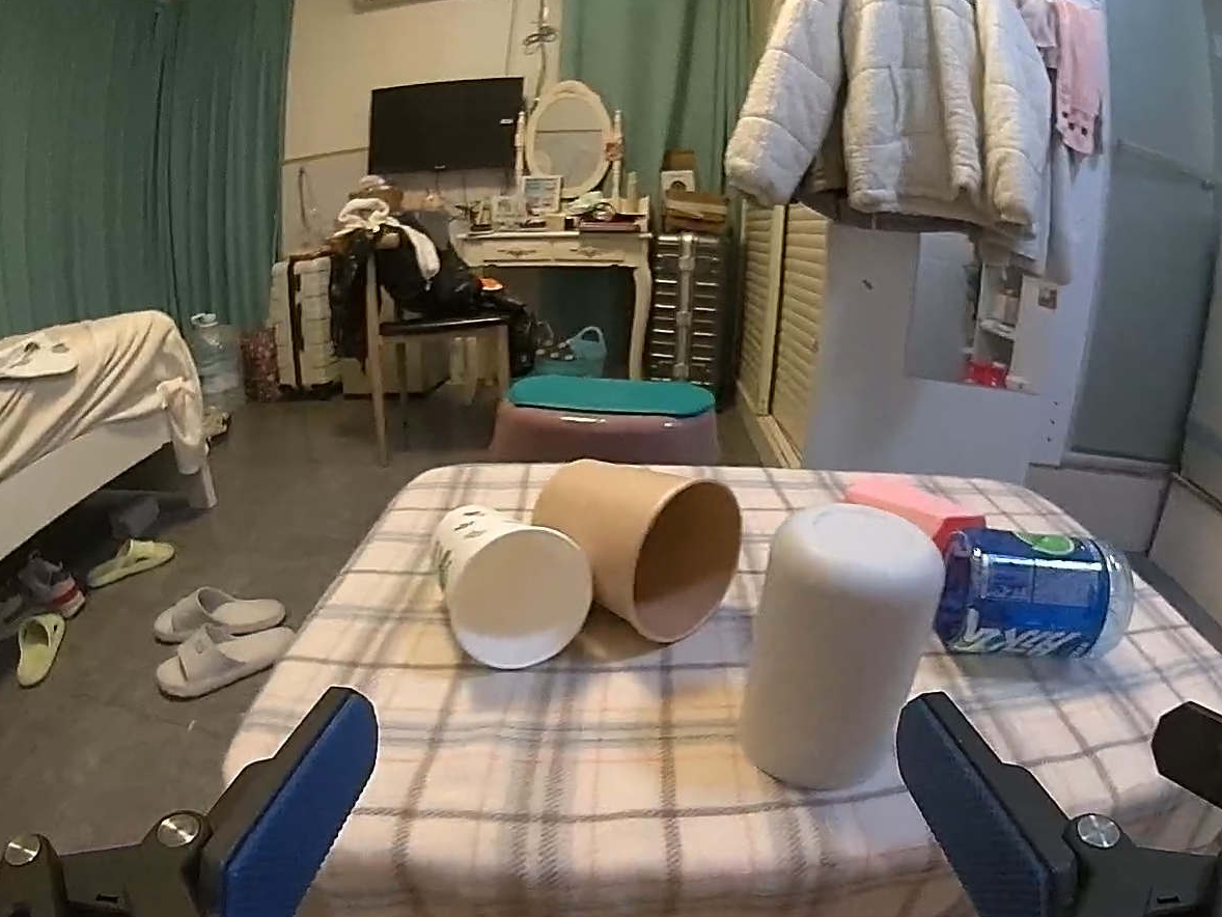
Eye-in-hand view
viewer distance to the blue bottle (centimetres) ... 28.2
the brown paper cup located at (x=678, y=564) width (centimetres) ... 7.0
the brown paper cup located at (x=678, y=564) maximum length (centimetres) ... 11.2
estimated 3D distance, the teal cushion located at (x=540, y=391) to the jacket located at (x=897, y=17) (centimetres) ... 96.9
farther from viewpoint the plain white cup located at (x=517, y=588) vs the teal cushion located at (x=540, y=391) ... teal cushion
